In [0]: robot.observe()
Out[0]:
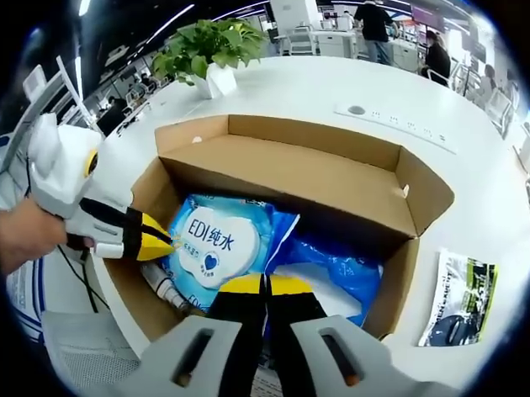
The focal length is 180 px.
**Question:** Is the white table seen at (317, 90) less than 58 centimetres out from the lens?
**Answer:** yes

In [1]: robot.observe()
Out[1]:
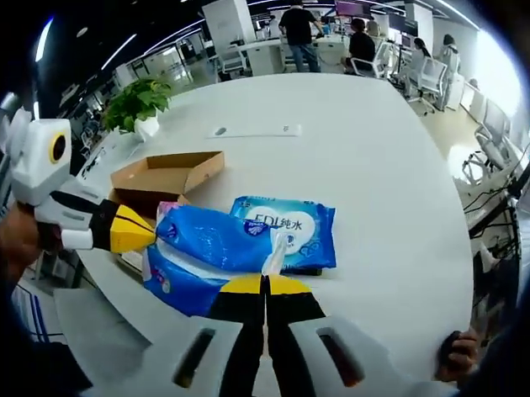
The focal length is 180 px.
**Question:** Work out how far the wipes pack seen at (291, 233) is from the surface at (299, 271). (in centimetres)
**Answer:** My estimate is 6 centimetres.

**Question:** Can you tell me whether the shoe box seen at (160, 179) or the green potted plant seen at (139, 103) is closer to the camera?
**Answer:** The shoe box is nearer.

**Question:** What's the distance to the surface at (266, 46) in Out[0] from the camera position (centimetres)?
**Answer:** It's about 346 centimetres away.

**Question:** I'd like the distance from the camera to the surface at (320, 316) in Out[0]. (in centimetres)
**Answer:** It's roughly 6 centimetres from the lens.

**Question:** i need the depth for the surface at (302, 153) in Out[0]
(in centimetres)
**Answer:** 23 centimetres, roughly.

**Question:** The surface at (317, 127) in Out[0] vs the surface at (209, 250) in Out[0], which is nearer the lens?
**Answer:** Going with the surface at (209, 250) in Out[0].

